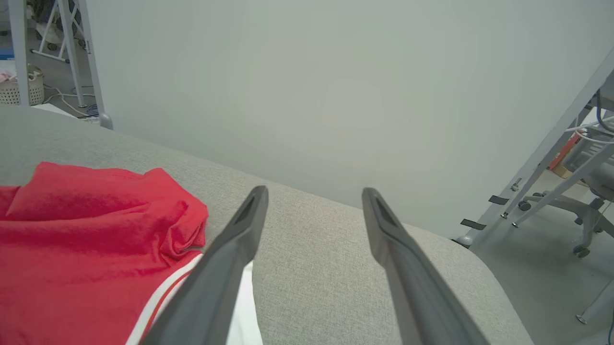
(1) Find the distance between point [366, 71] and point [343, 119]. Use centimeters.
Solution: about 12.0 cm
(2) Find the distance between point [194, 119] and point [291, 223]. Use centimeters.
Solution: about 49.6 cm
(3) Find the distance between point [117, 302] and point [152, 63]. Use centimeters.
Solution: about 63.8 cm
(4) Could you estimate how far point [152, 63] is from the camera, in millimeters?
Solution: about 623 mm
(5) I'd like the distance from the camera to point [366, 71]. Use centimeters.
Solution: about 52.2 cm
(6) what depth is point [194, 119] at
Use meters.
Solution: about 0.678 m
